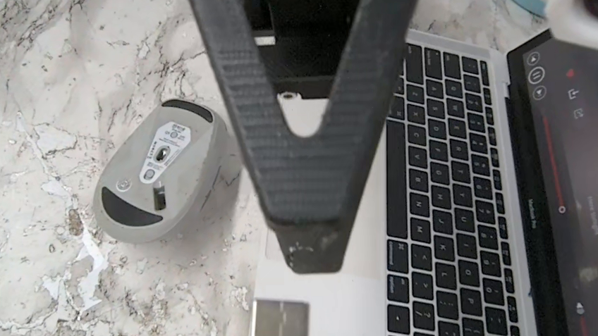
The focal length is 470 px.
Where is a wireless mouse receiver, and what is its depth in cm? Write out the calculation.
Pixel: (156, 181)
Edges: (124, 240), (197, 104)
Apparent size = √((197 − 124)² + (240 − 104)²) = 154 px
Actual size ≈ 9.8 cm
Depth = focal length × actual size / apparent size = 470 × 9.8 / 154 = 29.9 cm
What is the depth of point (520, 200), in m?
0.385
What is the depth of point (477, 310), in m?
0.337
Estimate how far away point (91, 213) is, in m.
0.321
